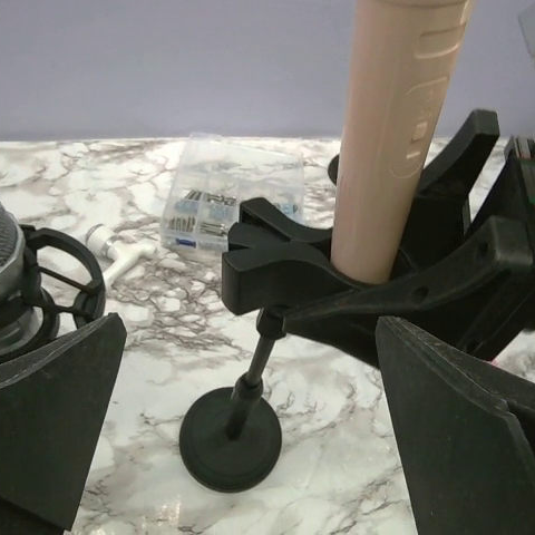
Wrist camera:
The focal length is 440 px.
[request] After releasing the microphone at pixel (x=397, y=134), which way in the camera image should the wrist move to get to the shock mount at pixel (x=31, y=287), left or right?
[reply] left
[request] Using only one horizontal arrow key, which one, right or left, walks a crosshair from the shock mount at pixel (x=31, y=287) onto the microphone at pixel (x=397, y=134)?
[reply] right
